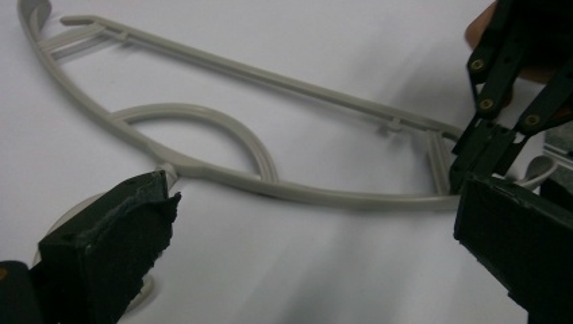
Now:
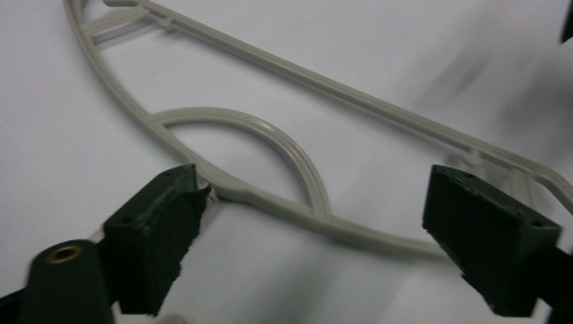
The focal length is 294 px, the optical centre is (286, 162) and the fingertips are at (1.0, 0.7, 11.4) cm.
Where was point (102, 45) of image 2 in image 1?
[62, 59]
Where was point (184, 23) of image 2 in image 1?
[139, 36]
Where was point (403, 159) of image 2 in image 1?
[338, 131]
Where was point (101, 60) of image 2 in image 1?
[62, 72]
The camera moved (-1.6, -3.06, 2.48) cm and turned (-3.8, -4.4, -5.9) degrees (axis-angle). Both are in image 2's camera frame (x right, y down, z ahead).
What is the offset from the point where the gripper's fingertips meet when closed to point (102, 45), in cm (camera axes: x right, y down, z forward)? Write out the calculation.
Match in image 1: (62, 59)
Lens distortion: small
Without the rotation = (62, 59) rotated by (3.8, 4.4, 5.9) degrees = (102, 22)
Disparity in y = 22 - 45 = -23 px
Pixels from centre = 22 - 162 = -140 px
Depth = (focal length · move down - pixels from centre · move ahead) / disparity = (294 · (-3.06) - (-140) · 2.48) / (-23) = (-899.64 - (-347.2)) / (-23) = -552.44 / (-23) = 24.0 cm
Right of the camera ≈ -15.2 cm
Down from the camera ≈ -9.7 cm
From the fingertips = (right, down, depth) - fingertips = (-15.2, -9.7, 24.0) - (1.0, 0.7, 11.4) = (-16.2, -10.4, 12.6) cm
Between the fingers? no
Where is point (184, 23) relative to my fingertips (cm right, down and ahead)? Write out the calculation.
Match in image 1: (139, 36)
Lens distortion: small
Without the rotation = (139, 36) rotated by (3.8, 4.4, 5.9) degrees = (176, 3)
Disparity in y = 3 - 23 = -20 px
Pixels from centre = 3 - 162 = -159 px
Depth = (focal length · move down - pixels from centre · move ahead) / disparity = (294 · (-3.06) - (-159) · 2.48) / (-20) = (-899.64 - (-394.32)) / (-20) = -505.32 / (-20) = 25.3 cm
Right of the camera = (x - centre x) · depth / focal length = (184 - 286) · 25.3 / 294 = -8.8 cm
Down from the camera = (y - centre y) · depth / focal length = (23 - 162) · 25.3 / 294 = -12.0 cm
From the fingertips = (right, down, depth) - fingertips = (-8.8, -12.0, 25.3) - (1.0, 0.7, 11.4) = (-9.8, -12.7, 13.9) cm
Between the fingers? no
